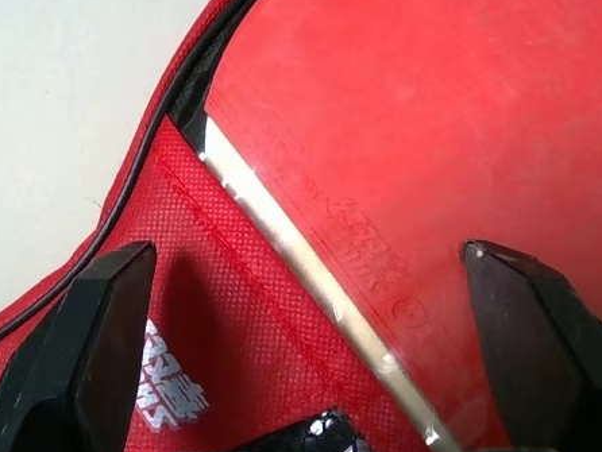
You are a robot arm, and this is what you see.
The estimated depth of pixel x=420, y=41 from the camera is 0.14 m.
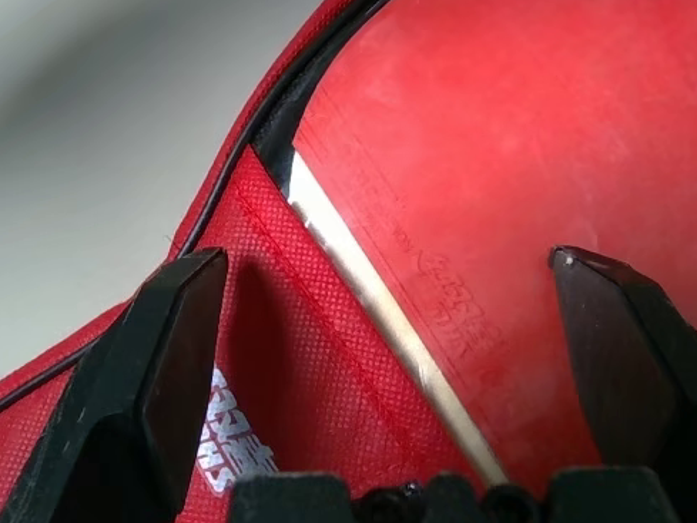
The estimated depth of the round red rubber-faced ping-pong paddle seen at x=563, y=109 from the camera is 0.12 m.
